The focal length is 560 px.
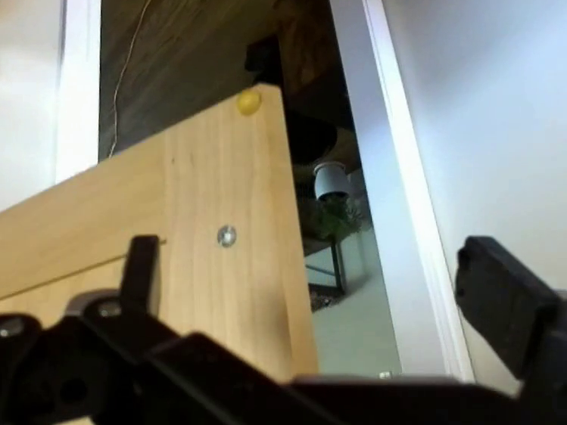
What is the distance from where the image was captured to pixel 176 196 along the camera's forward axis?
23.9 cm

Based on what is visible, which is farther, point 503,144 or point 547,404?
point 503,144

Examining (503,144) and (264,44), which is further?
(264,44)

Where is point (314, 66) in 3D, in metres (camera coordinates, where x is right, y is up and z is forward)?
(0.108, 0.531, 2.052)

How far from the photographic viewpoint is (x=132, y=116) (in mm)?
3005

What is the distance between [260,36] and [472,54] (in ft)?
3.77

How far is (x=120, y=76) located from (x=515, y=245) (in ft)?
6.43

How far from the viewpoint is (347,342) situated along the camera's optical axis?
390.6 cm

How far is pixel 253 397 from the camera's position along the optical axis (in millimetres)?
84

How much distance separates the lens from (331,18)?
79.50 inches

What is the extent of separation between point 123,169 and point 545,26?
148.6cm

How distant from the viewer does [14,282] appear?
29.0cm

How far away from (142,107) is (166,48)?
1.714 feet

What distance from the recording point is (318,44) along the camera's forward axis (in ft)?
6.76

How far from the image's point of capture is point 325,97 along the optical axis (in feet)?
6.92

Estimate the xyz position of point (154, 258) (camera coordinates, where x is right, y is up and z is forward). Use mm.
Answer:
(-33, -12, 139)

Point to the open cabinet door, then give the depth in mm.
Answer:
[100,251], 258 mm

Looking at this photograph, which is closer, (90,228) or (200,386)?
(200,386)
